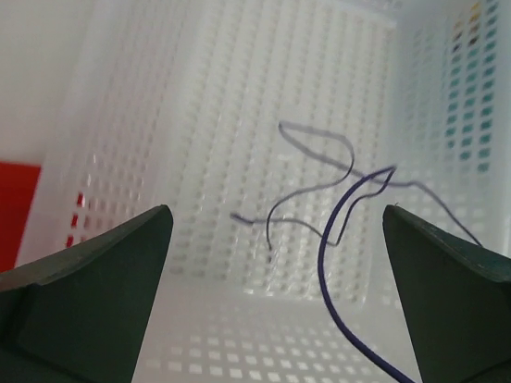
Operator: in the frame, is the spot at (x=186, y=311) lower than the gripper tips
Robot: yes
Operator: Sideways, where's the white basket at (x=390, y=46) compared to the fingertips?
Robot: 4.6 inches to the right
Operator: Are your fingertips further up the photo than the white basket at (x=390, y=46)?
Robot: no
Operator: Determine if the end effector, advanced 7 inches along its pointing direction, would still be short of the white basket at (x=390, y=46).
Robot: yes
